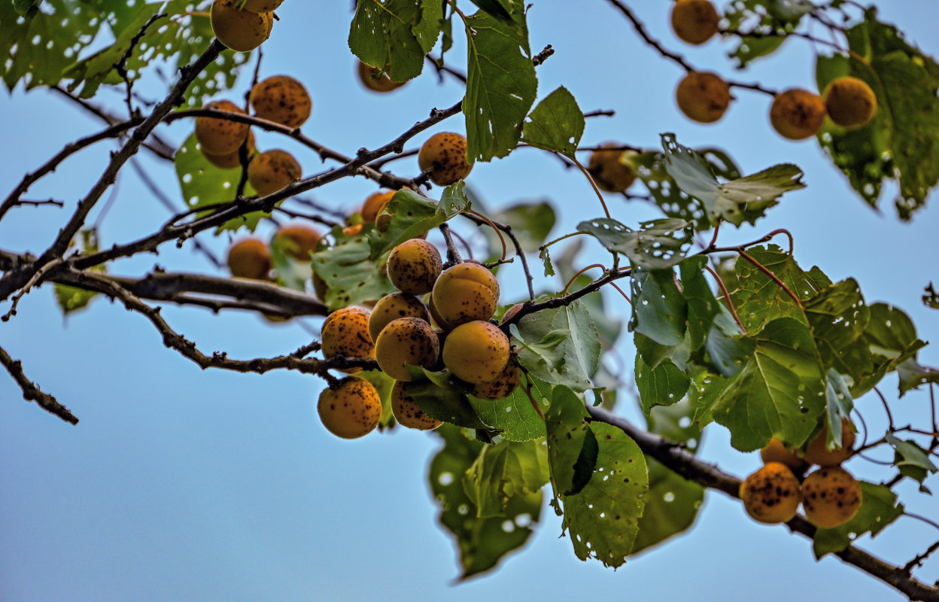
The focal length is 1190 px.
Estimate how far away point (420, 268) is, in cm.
66.7
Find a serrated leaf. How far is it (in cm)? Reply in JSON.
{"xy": [496, 86], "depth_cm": 63.1}
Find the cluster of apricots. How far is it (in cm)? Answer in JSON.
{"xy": [417, 340], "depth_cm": 62.3}
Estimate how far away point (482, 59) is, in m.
0.629
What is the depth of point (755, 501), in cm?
84.1
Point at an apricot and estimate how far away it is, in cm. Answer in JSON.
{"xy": [476, 351], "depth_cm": 59.7}
